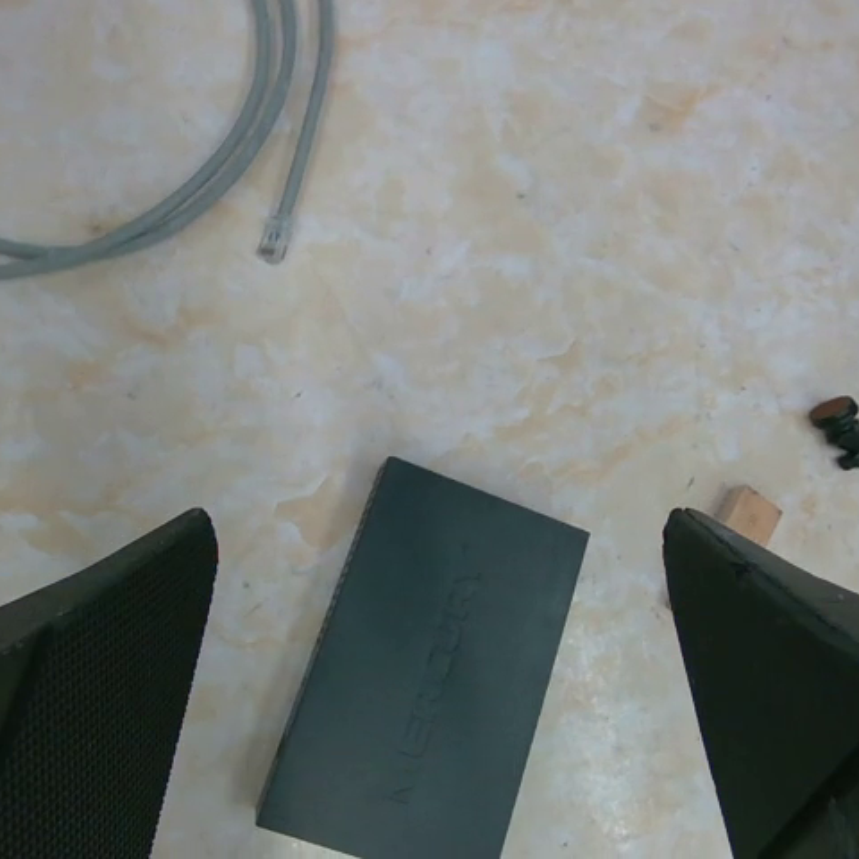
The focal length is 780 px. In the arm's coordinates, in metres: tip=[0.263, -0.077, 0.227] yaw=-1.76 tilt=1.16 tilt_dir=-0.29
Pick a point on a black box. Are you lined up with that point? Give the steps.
Black box: pixel (392, 786)
Spot straight below the gripper: (339, 597)
Error right in the image ≈ 0.024 m
Error up in the image ≈ -0.075 m
Image right, in the arm's axes = (cos(yaw), sin(yaw)) = (cos(-1.76), sin(-1.76)) = (-0.188, -0.982)
Image up, in the arm's axes = (-sin(yaw), cos(yaw)) = (0.982, -0.188)
Move = error right × image right + error up × image up = 0.024 × (-0.188, -0.982) + (-0.075) × (0.982, -0.188) = (-0.078, -0.009) m
Target = tip + move = (0.263, -0.077) + (-0.078, -0.009) = (0.185, -0.086) m
Distance to move = √((-0.078)² + (-0.009)²) = 0.079 m
Lined up (within 0.02 m)? 0.079 ≥ 0.02, so no
